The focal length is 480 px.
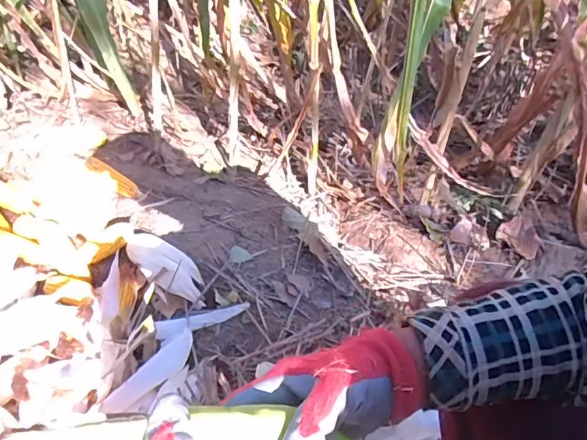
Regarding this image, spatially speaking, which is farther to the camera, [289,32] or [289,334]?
[289,32]

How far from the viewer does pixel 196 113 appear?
5.224 feet

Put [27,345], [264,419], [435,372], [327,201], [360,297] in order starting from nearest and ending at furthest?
[264,419] → [435,372] → [27,345] → [360,297] → [327,201]

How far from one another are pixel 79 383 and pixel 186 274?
0.255m

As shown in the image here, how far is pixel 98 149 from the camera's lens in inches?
53.85

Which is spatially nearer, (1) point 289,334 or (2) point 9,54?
(1) point 289,334

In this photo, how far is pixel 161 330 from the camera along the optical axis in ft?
2.759

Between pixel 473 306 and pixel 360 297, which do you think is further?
pixel 360 297

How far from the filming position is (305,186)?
4.071ft

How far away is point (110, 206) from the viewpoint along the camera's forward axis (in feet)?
3.638

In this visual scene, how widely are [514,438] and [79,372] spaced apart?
0.648 metres

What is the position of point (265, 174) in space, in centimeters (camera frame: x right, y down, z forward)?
(-7.3, -11.8, 124.9)

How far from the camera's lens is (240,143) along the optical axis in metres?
1.298

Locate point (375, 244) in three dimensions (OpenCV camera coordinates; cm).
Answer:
(18.3, 5.4, 106.1)

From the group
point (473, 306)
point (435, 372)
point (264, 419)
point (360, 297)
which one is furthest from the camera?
point (360, 297)

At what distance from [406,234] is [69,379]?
72.4 cm

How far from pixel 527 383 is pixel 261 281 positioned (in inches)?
25.27

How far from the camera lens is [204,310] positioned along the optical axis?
0.874m

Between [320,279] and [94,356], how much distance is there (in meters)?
0.445

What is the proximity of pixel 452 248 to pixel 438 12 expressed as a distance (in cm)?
49.9

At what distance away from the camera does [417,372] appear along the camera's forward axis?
0.350 meters

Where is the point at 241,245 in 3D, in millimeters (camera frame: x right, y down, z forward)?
(-112, 55, 1035)

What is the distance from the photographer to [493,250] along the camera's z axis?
1026 mm
